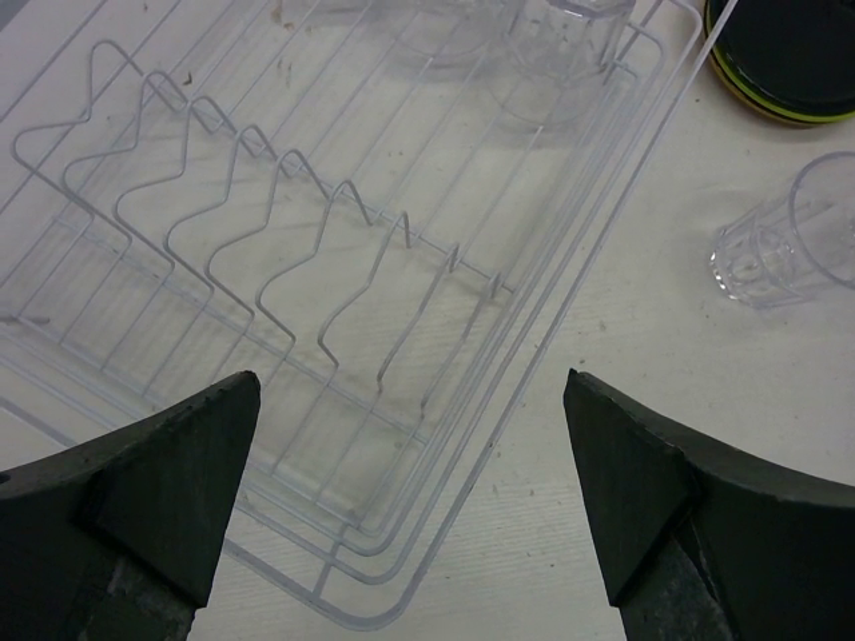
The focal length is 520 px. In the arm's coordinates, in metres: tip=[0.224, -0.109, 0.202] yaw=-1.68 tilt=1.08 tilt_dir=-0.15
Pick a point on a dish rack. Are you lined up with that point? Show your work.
Dish rack: at (589, 254)
Going straight down, the gripper lands at: (397, 434)
Offset right in the picture ~ 0.131 m
Offset up in the picture ~ 0.122 m
Picture right, in the arm's axes = (cos(yaw), sin(yaw)) = (cos(-1.68), sin(-1.68)) = (-0.109, -0.994)
Picture up, in the arm's axes = (-sin(yaw), cos(yaw)) = (0.994, -0.109)
Move = offset right * picture right + offset up * picture up = 0.131 * (-0.109, -0.994) + 0.122 * (0.994, -0.109) = (0.107, -0.144) m
Target = tip + move = (0.224, -0.109) + (0.107, -0.144) = (0.331, -0.253) m
Length of the move = sqrt(0.107**2 + (-0.144)**2) = 0.179 m
Lined up (within 0.02 m)? 0.179 >= 0.02, so no
